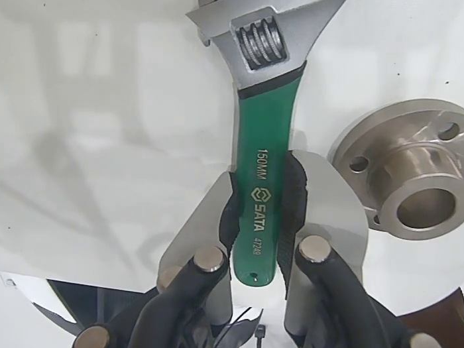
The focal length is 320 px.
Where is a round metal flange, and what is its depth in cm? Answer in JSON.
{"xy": [417, 170], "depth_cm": 9.7}
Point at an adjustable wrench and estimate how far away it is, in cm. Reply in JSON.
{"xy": [270, 34], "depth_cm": 8.6}
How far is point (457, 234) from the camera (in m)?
0.138
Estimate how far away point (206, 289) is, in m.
0.080
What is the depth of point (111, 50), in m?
0.100
